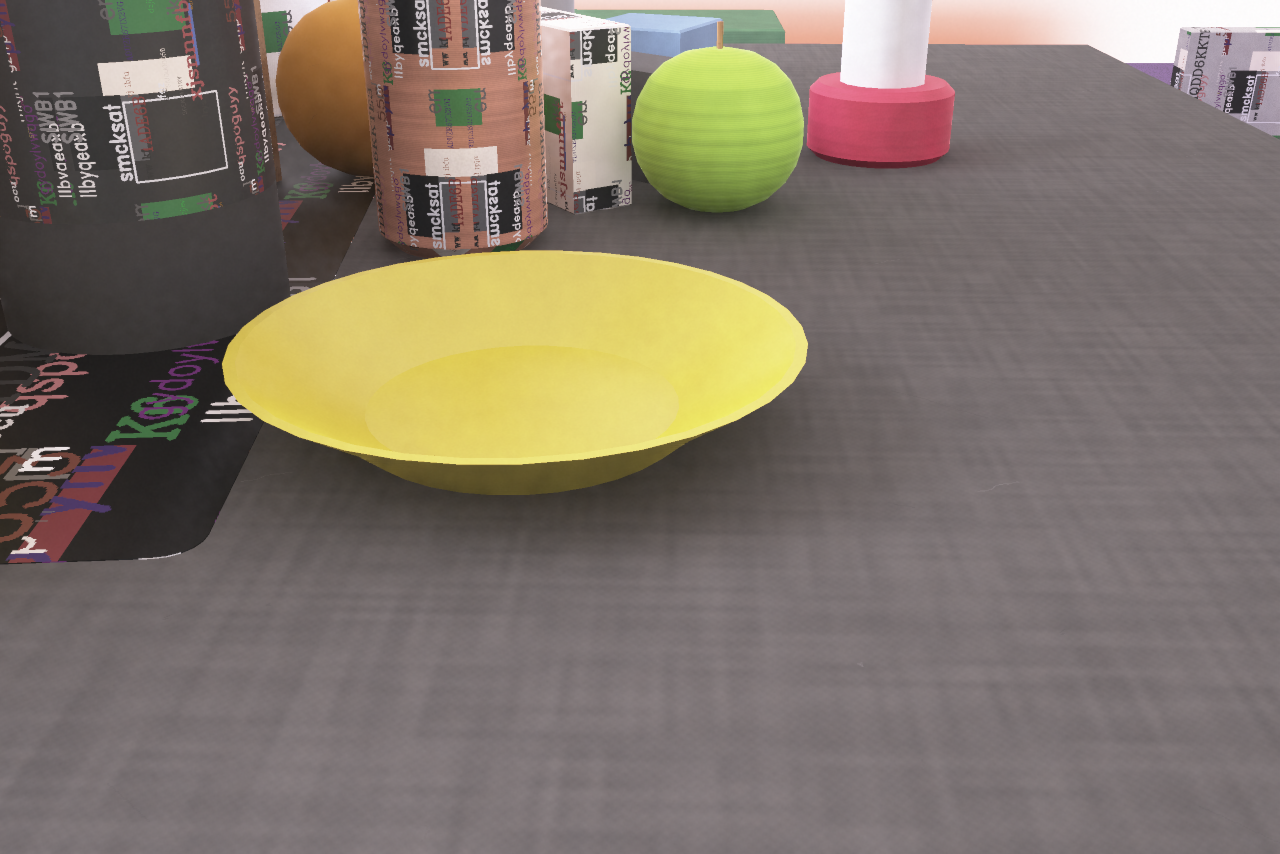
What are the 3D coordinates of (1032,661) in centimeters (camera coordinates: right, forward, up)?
(7.3, 23.1, -4.4)

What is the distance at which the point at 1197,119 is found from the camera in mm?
683

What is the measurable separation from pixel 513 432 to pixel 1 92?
172 mm

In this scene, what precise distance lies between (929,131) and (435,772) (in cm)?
45.2

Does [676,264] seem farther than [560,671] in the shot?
Yes

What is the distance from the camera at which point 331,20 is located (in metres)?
0.522

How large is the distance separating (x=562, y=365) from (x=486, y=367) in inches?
0.85

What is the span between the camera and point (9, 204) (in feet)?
1.161

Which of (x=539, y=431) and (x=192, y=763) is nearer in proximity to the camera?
(x=192, y=763)

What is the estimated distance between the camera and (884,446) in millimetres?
313

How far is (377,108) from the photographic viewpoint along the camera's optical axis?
436 mm

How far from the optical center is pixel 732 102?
470 mm

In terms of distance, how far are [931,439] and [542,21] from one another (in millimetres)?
272

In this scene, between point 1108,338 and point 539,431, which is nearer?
point 539,431

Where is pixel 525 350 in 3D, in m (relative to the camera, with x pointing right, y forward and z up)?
(-0.033, 0.361, 0.022)

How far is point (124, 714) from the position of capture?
0.711 feet

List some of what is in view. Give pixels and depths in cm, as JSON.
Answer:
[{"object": "plate", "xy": [515, 366], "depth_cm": 35.0}]

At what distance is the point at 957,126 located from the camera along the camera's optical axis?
667 mm
